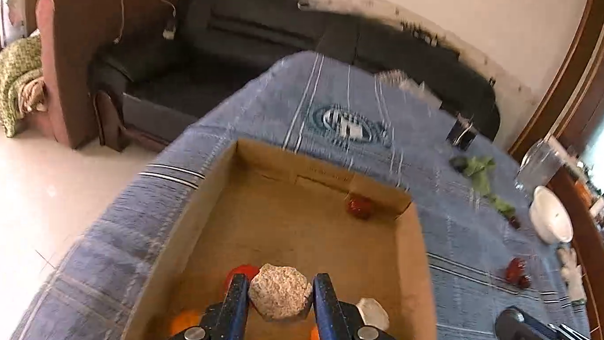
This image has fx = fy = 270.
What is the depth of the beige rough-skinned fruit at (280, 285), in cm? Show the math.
Actual size ~ 2.5 cm
Edge pixels: (276, 321), (283, 266)
Size in pixels = sqrt((283 - 276)**2 + (321 - 266)**2) = 55 px
Depth = focal length * actual size / size in pixels = 270 * 2.5 / 55 = 12.3 cm
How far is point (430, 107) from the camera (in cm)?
60.7
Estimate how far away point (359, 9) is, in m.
1.096
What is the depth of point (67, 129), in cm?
104.0
